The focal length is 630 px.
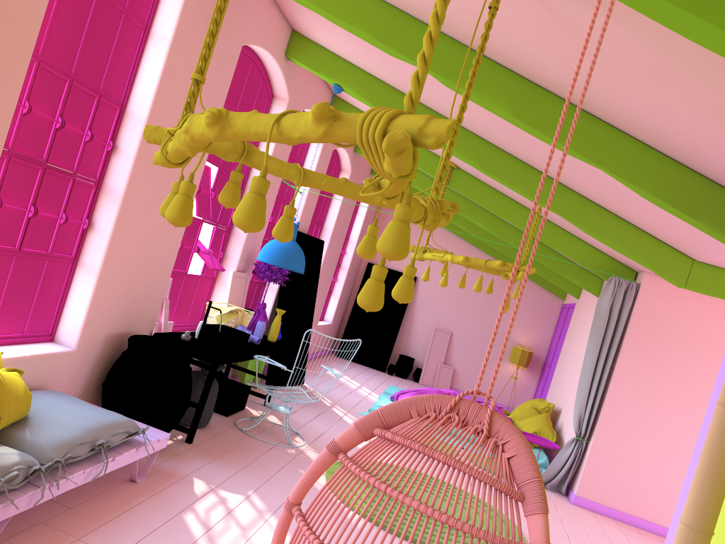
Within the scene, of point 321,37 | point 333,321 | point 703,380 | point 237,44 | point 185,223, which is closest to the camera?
point 185,223

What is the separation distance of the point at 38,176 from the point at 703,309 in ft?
23.1

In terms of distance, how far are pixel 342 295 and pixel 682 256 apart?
27.2ft

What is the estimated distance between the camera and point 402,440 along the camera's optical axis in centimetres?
173

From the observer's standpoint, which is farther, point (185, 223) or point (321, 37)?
point (321, 37)

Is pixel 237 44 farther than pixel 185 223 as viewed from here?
Yes

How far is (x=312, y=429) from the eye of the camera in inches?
285

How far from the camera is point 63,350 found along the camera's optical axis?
450cm

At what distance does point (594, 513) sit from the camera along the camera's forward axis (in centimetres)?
741

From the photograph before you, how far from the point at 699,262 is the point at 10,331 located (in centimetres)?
577

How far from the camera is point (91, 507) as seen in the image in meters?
3.87

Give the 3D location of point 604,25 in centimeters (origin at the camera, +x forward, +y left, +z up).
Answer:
(184, -71, 74)

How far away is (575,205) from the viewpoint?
239 inches

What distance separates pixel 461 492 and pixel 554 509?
54.6 inches

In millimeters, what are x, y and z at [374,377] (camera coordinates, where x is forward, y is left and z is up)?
(12549, -233, -1957)

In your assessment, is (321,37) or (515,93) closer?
(515,93)

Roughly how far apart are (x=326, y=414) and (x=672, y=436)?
165 inches

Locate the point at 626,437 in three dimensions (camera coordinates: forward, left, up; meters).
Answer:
(7.48, -3.15, -1.88)

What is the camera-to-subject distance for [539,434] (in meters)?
9.19

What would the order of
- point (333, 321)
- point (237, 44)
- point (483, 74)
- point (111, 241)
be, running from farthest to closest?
point (333, 321) → point (237, 44) → point (111, 241) → point (483, 74)

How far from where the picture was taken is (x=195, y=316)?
7022mm

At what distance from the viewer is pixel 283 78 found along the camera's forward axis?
6.85 m

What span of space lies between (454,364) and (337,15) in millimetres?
10301
